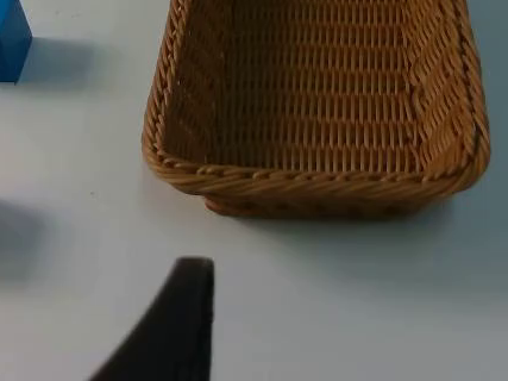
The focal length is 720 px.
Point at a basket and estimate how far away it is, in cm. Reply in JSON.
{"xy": [314, 60], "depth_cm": 53.7}
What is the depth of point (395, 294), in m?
0.42
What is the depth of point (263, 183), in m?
0.39
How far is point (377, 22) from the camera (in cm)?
56.0
